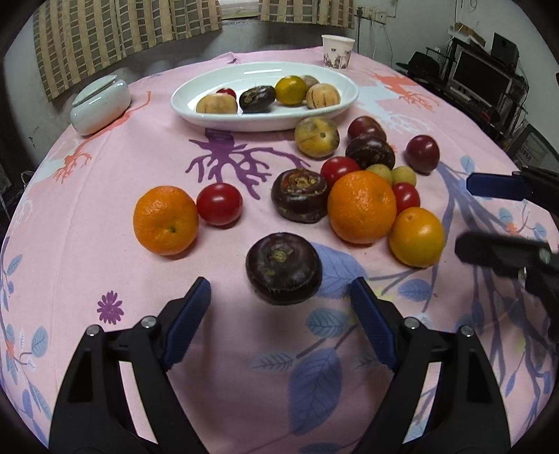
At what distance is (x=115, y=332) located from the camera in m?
0.062

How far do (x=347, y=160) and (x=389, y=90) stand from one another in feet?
0.972

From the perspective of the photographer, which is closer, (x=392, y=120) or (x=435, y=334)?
(x=435, y=334)

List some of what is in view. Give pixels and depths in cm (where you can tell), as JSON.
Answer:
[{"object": "pink-clothed bench", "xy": [87, 251]}, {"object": "white oval dish", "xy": [209, 120], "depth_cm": 18.1}]

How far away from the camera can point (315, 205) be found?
0.457 feet

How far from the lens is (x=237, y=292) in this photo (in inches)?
4.79

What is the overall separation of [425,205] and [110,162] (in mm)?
343

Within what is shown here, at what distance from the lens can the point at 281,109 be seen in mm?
240

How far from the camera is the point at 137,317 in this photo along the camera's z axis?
0.107 meters

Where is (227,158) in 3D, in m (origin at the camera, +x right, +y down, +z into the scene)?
(-0.046, -0.056, 0.181)

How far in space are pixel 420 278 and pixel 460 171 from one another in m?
0.181

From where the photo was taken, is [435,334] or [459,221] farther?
[459,221]

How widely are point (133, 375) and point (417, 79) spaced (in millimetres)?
1558

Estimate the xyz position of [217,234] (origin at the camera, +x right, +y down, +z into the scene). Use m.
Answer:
(-0.043, 0.009, 0.146)

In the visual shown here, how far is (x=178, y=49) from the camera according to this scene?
2.150 feet

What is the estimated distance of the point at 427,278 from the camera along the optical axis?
0.120 m

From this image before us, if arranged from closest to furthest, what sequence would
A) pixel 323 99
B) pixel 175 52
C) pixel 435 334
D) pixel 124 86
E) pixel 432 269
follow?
1. pixel 435 334
2. pixel 432 269
3. pixel 323 99
4. pixel 124 86
5. pixel 175 52

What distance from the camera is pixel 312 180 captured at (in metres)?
0.147
